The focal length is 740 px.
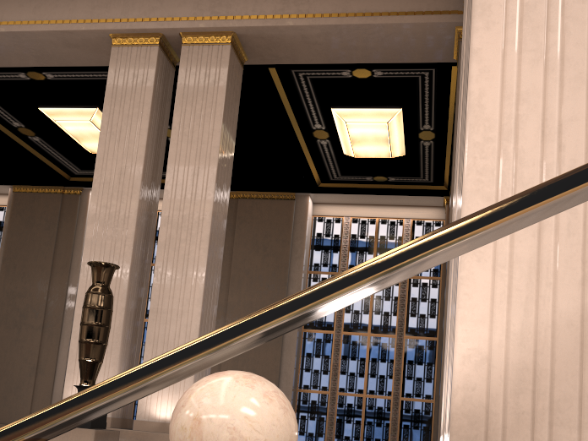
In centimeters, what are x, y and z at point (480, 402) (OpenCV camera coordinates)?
(60, 58, 236)

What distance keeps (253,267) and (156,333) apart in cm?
715

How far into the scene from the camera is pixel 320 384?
1609 cm

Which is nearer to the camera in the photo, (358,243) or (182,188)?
(182,188)

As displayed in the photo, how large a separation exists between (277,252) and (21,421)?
14559 millimetres

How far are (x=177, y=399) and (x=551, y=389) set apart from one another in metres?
7.30

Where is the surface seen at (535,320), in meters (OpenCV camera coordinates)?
(0.78, 0.33, 2.41)

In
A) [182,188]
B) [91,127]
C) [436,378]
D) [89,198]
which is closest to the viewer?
[182,188]

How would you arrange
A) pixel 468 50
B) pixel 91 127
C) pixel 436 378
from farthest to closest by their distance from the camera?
pixel 436 378
pixel 91 127
pixel 468 50

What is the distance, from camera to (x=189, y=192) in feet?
32.3

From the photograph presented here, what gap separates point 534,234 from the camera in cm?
249

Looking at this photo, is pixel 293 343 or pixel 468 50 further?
pixel 293 343

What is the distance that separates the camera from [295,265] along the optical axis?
53.7 ft

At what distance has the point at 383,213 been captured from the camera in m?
16.9

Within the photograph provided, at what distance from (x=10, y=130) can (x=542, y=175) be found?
14150mm

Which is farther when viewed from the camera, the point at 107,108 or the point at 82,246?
the point at 82,246

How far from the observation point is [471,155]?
260 cm

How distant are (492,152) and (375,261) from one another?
92 centimetres

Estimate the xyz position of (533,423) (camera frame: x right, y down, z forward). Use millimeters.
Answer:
(759, 642, 2317)

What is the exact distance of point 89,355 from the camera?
7979mm

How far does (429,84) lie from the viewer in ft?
38.3

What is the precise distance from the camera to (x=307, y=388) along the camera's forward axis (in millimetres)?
16128

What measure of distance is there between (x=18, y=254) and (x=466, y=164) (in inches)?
654
